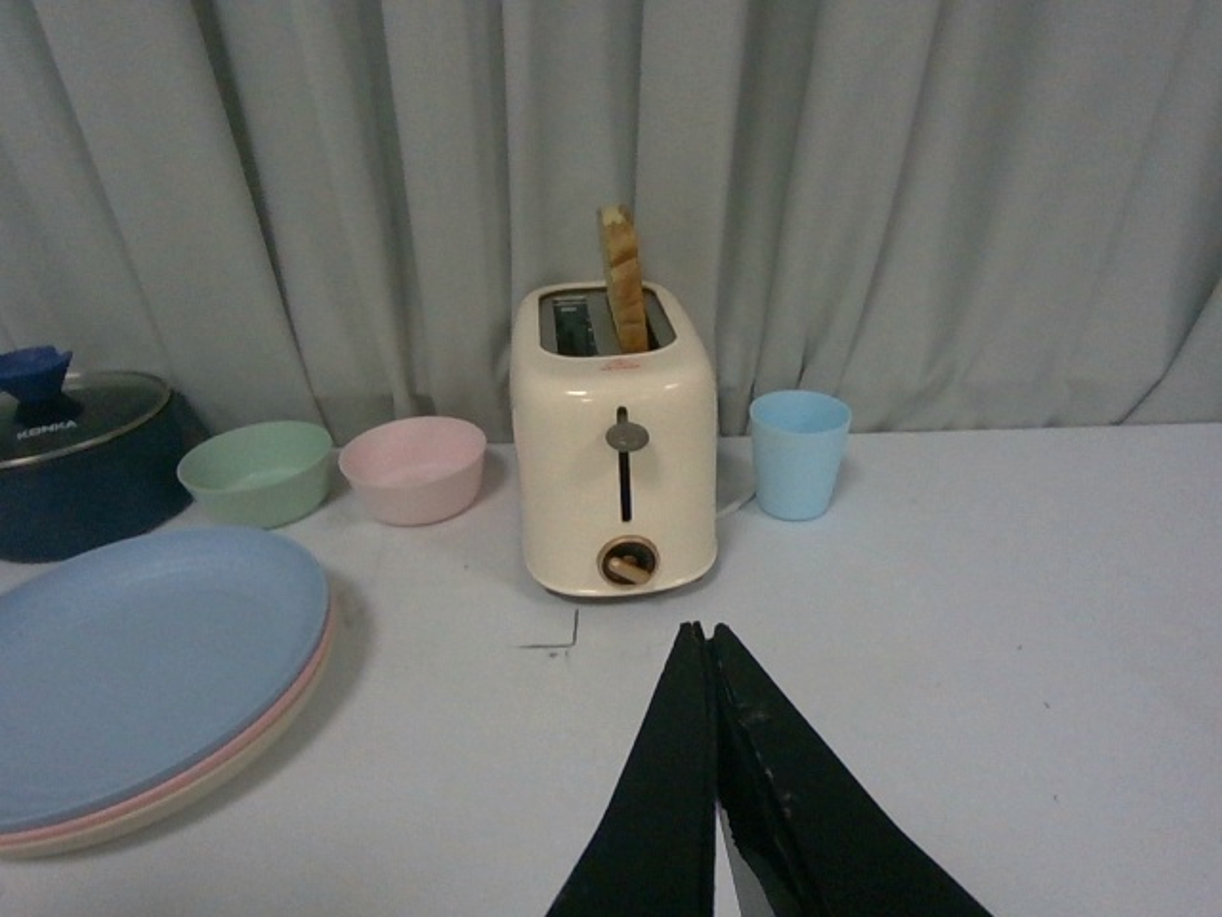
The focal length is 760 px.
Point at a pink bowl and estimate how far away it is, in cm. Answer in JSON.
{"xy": [426, 463], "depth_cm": 67.4}
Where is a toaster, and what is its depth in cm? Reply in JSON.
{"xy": [613, 425], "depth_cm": 44.5}
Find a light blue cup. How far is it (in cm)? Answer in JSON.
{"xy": [783, 425], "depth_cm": 61.6}
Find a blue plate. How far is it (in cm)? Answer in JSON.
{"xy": [155, 644], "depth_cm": 47.9}
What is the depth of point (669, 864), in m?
0.065
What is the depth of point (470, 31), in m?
0.521
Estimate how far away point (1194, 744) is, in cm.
40.6
